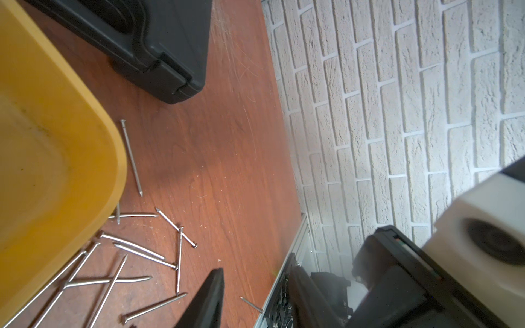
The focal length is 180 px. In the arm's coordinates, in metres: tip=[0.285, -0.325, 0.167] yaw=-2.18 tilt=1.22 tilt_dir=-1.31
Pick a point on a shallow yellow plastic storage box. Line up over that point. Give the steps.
Shallow yellow plastic storage box: at (63, 155)
Going straight down, the gripper lands at: (113, 257)
Offset right in the image ≈ -0.055 m
Offset up in the image ≈ 0.072 m
Image right, in the arm's axes = (cos(yaw), sin(yaw)) = (cos(-2.18), sin(-2.18)) = (-0.572, -0.820)
Image up, in the arm's axes = (-sin(yaw), cos(yaw)) = (0.820, -0.572)
Move = offset right × image right + offset up × image up = -0.055 × (-0.572, -0.820) + 0.072 × (0.820, -0.572) = (0.090, 0.004) m
Goal = tip + move = (0.285, -0.325) + (0.090, 0.004) = (0.375, -0.321) m
Length of the move = √(0.090² + 0.004²) = 0.090 m
Already lined up (within 0.02 m)? 0.090 ≥ 0.02, so no
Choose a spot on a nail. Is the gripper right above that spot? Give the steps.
Nail: at (123, 121)
Going straight down, the gripper lands at: (113, 257)
Offset right in the image ≈ -0.020 m (as if seen from straight overhead; perspective puts the point's pixel right of the landing spot)
Offset up in the image ≈ 0.121 m
Image right, in the arm's axes = (cos(yaw), sin(yaw)) = (cos(-2.18), sin(-2.18)) = (-0.572, -0.820)
Image up, in the arm's axes = (-sin(yaw), cos(yaw)) = (0.820, -0.572)
Move = offset right × image right + offset up × image up = -0.020 × (-0.572, -0.820) + 0.121 × (0.820, -0.572) = (0.111, -0.053) m
Goal = tip + move = (0.285, -0.325) + (0.111, -0.053) = (0.396, -0.378) m
Length of the move = √(0.111² + (-0.053)²) = 0.123 m
Lined up (within 0.02 m)? 0.123 ≥ 0.02, so no
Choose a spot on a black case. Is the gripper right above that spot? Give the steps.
Black case: at (152, 35)
Going straight down, the gripper lands at: (113, 257)
Offset right in the image ≈ -0.039 m (as if seen from straight overhead; perspective puts the point's pixel right of the landing spot)
Offset up in the image ≈ 0.168 m
Image right, in the arm's axes = (cos(yaw), sin(yaw)) = (cos(-2.18), sin(-2.18)) = (-0.572, -0.820)
Image up, in the arm's axes = (-sin(yaw), cos(yaw)) = (0.820, -0.572)
Move = offset right × image right + offset up × image up = -0.039 × (-0.572, -0.820) + 0.168 × (0.820, -0.572) = (0.160, -0.064) m
Goal = tip + move = (0.285, -0.325) + (0.160, -0.064) = (0.445, -0.389) m
Length of the move = √(0.160² + (-0.064)²) = 0.172 m
Lined up (within 0.02 m)? 0.172 ≥ 0.02, so no
